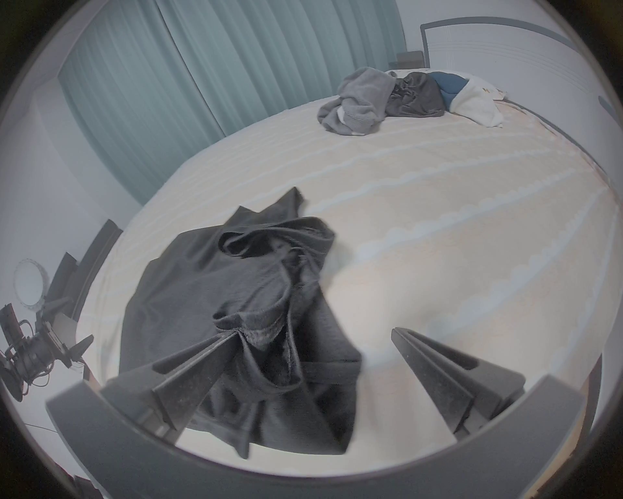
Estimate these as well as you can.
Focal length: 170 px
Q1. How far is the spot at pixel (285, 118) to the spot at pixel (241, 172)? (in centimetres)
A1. About 52.8 cm

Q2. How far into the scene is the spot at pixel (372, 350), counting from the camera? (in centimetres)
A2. About 9.3 cm

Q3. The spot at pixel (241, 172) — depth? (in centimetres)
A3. About 33.9 cm

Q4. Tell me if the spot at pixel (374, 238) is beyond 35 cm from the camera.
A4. No

